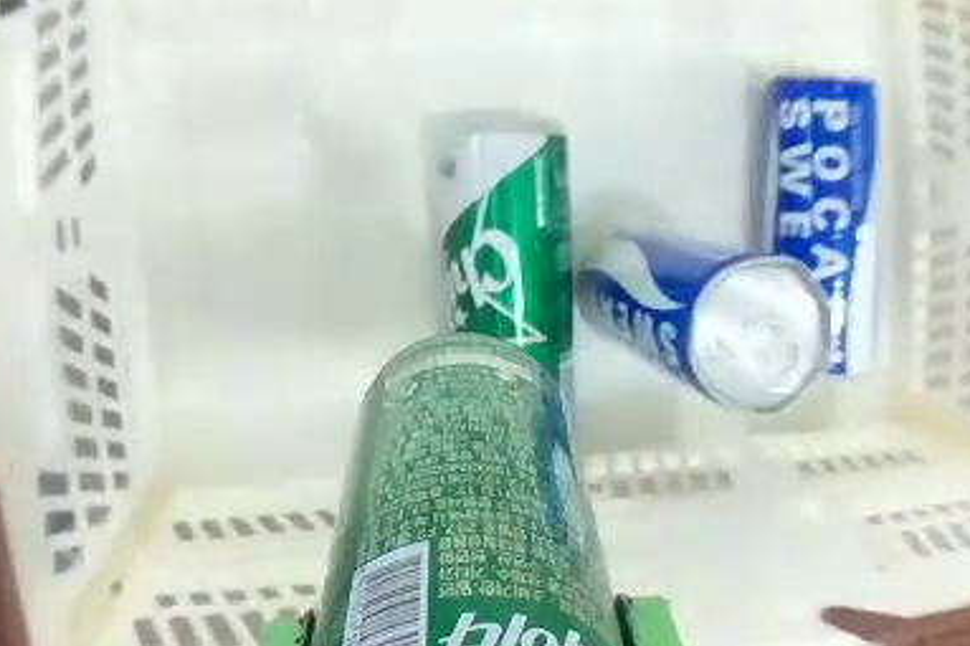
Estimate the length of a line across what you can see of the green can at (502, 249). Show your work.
Physical size ≈ 4.8 cm
Opposite edges: (444, 253), (568, 246)
Apparent size = √((568 - 444)² + (253 - 246)²) = 124 px
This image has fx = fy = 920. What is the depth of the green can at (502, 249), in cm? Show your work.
Distance = focal length × physical size / apparent size = 920 × 4.8 / 124 = 35.6 cm
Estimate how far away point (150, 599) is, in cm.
28.8
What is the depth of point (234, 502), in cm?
37.6
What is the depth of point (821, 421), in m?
0.42
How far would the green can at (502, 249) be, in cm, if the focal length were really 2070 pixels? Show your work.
Distance = focal length × physical size / apparent size = 2070 × 4.8 / 124 = 80.1 cm
